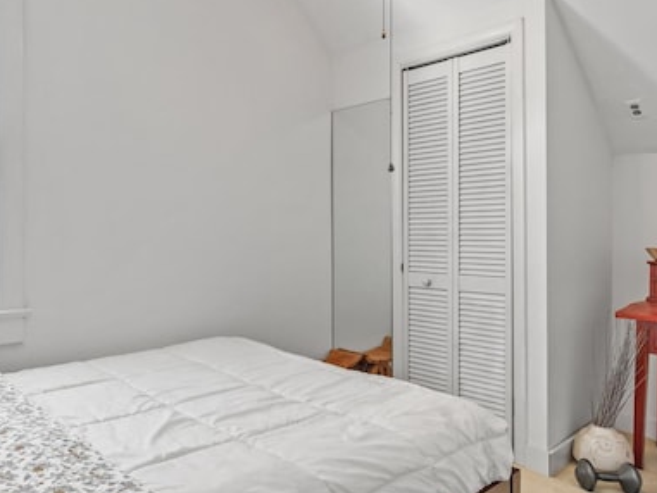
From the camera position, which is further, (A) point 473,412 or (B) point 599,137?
(B) point 599,137

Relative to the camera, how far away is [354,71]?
3.60 meters

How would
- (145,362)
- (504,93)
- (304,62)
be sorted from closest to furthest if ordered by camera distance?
(145,362) → (504,93) → (304,62)

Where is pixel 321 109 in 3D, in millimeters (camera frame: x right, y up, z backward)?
(-56, 886, -3661)

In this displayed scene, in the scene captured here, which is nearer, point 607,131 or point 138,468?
point 138,468

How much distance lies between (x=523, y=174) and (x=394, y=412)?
1.56 metres

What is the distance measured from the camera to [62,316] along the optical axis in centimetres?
241

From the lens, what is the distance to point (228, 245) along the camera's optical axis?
3097 mm

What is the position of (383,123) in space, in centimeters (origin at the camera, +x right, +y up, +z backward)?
(32, 75, -349)

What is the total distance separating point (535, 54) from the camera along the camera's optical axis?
9.10 ft

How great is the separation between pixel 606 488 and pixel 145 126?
2.71 m

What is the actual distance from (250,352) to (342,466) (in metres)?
1.14

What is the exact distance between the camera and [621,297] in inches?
133

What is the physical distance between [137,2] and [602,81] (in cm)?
236

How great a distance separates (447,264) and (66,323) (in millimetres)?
1969

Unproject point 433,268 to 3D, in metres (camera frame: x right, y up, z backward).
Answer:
(0.57, -0.12, -3.25)

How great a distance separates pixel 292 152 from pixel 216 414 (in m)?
2.08

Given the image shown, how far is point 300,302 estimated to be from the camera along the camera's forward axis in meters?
3.51

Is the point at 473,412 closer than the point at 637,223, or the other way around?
the point at 473,412

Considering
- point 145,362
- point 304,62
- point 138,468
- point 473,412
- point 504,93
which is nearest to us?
point 138,468

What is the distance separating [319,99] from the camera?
3648mm

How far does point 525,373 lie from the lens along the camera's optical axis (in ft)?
9.50

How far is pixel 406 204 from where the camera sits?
3341 millimetres
